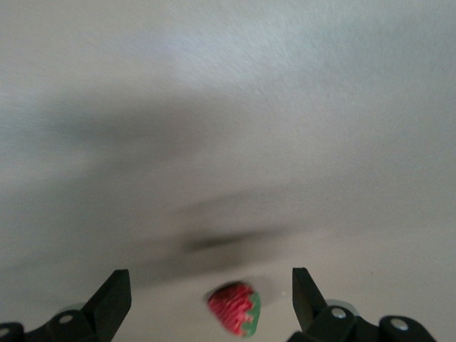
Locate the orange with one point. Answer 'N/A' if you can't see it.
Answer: N/A
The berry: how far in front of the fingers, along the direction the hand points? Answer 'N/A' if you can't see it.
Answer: 14 millimeters
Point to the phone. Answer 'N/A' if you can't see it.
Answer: N/A
